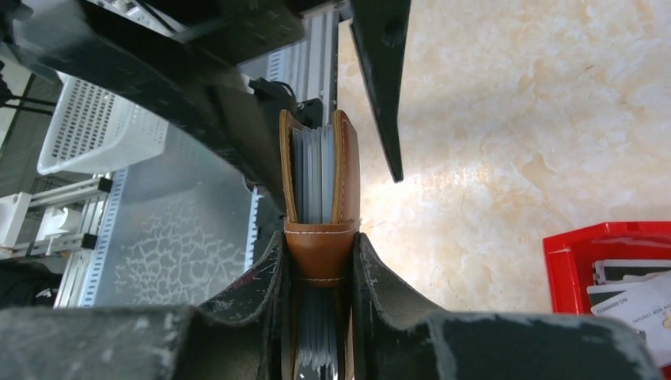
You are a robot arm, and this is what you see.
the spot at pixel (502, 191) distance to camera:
37.7 cm.
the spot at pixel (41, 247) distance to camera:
71.2 cm.
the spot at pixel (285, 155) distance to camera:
12.8 cm.
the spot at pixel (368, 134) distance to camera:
48.1 cm.
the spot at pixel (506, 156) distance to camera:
38.8 cm.
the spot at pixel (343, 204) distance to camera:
12.2 cm.
